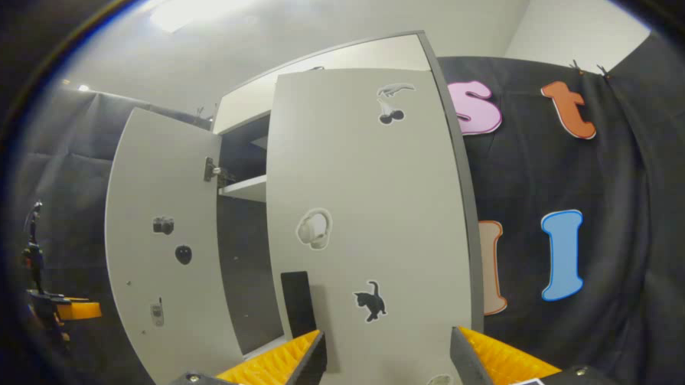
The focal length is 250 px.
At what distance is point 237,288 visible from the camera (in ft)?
1.645

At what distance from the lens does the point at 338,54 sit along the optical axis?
1.489ft

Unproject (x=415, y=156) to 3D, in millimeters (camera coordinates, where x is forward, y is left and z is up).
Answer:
(299, -90, 54)

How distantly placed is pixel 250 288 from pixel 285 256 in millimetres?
361

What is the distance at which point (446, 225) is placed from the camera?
0.277 meters

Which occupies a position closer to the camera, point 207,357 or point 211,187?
point 207,357

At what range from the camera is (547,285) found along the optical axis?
19.57 inches

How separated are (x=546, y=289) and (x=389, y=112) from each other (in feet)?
2.385

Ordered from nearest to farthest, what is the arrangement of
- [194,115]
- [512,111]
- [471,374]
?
[471,374] < [512,111] < [194,115]

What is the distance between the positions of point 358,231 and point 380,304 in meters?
0.101

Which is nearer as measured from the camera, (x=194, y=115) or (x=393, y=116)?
(x=393, y=116)

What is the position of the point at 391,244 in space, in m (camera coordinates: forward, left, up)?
(0.272, -0.056, -0.068)

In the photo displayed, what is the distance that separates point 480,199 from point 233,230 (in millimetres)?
662

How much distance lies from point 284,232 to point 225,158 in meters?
0.374

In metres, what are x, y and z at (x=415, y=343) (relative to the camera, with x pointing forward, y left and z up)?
(0.238, -0.084, -0.208)

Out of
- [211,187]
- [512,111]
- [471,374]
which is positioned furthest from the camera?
[512,111]

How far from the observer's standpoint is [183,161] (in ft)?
1.397

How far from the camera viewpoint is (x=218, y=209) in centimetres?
50.9

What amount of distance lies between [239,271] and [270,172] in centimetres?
36.3

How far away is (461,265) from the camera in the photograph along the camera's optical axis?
262mm

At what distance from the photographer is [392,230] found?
0.276m

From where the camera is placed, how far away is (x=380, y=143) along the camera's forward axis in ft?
0.992

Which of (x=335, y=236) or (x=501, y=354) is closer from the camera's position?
(x=501, y=354)
